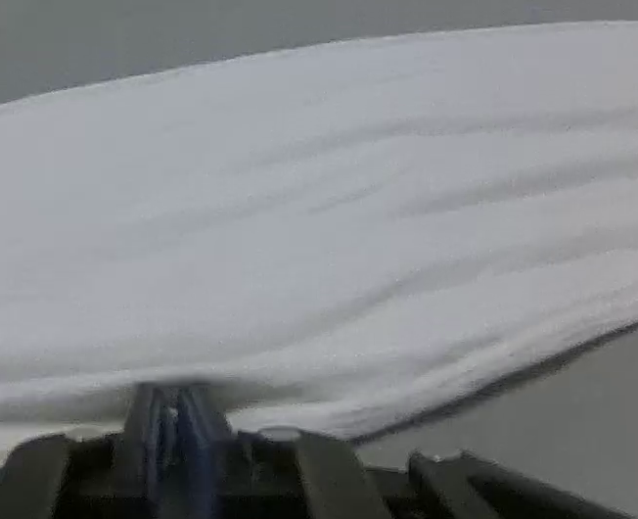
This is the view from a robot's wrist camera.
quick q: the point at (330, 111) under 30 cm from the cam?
Yes
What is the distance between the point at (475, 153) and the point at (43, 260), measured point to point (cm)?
13.8 cm
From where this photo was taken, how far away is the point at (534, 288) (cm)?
18.9 cm
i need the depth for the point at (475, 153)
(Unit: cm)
22.8 cm
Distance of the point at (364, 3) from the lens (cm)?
30.2 cm
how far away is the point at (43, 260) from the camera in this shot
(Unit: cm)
19.8 cm
